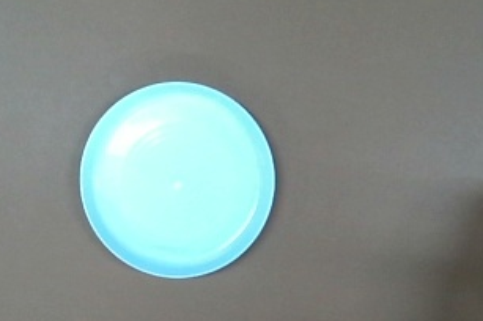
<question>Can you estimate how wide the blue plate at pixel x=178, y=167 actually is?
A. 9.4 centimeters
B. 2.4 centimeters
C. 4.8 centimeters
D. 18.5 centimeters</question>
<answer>D</answer>
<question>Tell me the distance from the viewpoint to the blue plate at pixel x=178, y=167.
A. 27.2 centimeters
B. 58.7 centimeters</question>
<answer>B</answer>
